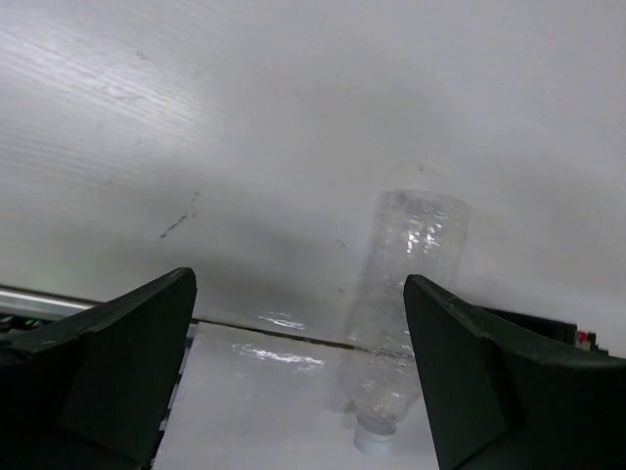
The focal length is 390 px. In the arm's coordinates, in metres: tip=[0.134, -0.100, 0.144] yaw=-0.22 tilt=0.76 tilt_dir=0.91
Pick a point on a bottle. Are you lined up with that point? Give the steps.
Bottle: at (421, 235)
Where the gripper would land if lowered vertically: (234, 223)
Gap right in the picture ≈ 0.160 m
Gap up in the picture ≈ -0.019 m
Picture right, in the arm's axes = (cos(yaw), sin(yaw)) = (cos(-0.22), sin(-0.22)) = (0.976, -0.218)
Picture up, in the arm's axes = (-sin(yaw), cos(yaw)) = (0.218, 0.976)
Move = gap right × picture right + gap up × picture up = 0.160 × (0.976, -0.218) + (-0.019) × (0.218, 0.976) = (0.152, -0.053) m
Goal = tip + move = (0.134, -0.100) + (0.152, -0.053) = (0.286, -0.153) m
Distance to move = √(0.152² + (-0.053)²) = 0.161 m
Lined up (within 0.02 m)? 0.161 ≥ 0.02, so no
